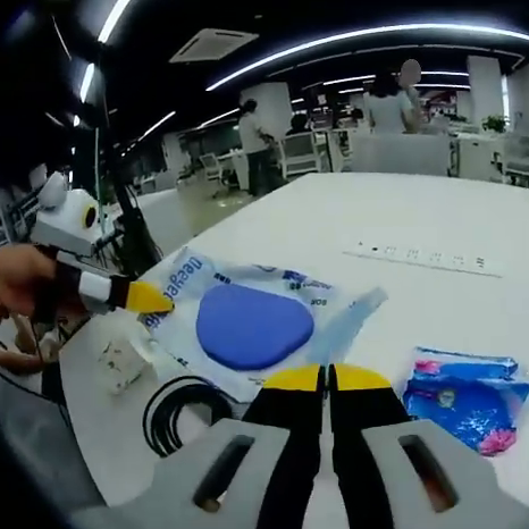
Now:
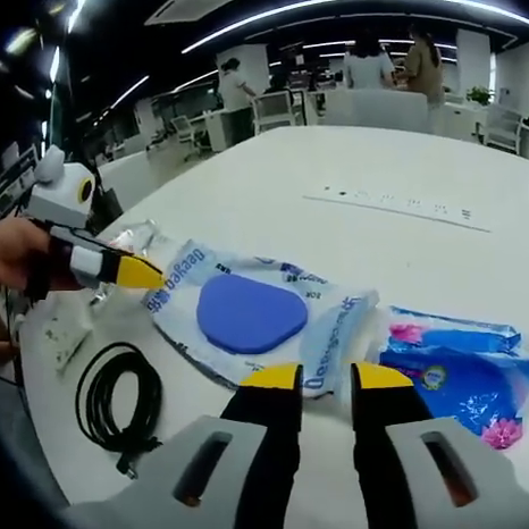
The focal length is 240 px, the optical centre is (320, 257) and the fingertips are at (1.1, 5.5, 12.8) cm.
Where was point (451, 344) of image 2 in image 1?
[459, 373]
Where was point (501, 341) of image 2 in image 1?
[502, 369]
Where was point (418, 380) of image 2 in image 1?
[434, 400]
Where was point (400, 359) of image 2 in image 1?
[421, 385]
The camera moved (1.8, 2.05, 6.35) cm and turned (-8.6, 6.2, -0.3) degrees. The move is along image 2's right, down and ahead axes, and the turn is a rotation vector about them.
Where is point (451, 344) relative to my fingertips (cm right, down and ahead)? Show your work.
Match in image 1: (459, 373)
Lens distortion: too large to triangulate
Depth by eye ≈ 15.6 cm
Right of the camera ≈ 10.1 cm
Down from the camera ≈ 6.8 cm
Offset = (right, down, depth) − fingertips = (10.1, 6.8, 15.6) − (1.1, 5.5, 12.8) = (9.0, 1.3, 2.8) cm
Between the fingers? no
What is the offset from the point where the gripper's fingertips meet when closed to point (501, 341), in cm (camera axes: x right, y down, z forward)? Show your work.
Match in image 1: (502, 369)
Lens distortion: too large to triangulate
Depth by eye ≈ 14.8 cm
Right of the camera ≈ 15.0 cm
Down from the camera ≈ 7.0 cm
Offset = (right, down, depth) − fingertips = (15.0, 7.0, 14.8) − (1.1, 5.5, 12.8) = (13.9, 1.5, 2.0) cm
Between the fingers? no
